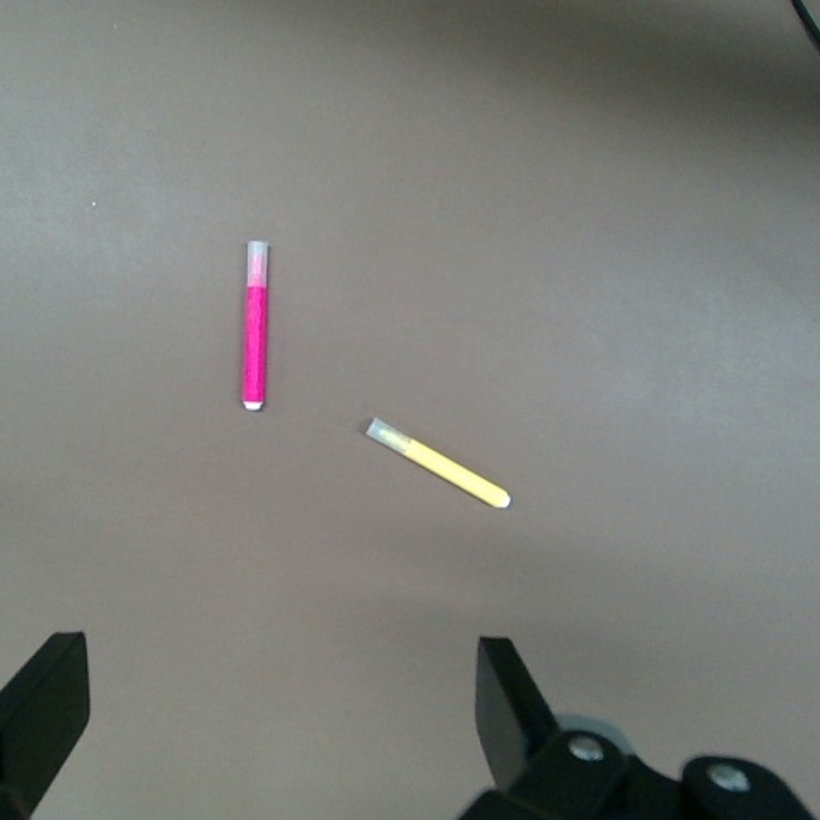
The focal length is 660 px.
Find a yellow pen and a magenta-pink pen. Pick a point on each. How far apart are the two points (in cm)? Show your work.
Yellow pen: pixel (381, 431), depth ≈ 54.7 cm
Magenta-pink pen: pixel (255, 248), depth ≈ 52.4 cm
Gap in the image plane ≈ 17.8 cm
Depth gap = 54.7 - 52.4 = 2.3 cm
Straight-line distance = √(gap in the image plane² + depth gap²) = √(17.8² + 2.3²) = 17.9 cm
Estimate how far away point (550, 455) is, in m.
0.558
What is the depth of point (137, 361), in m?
0.538
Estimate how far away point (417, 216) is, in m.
0.535
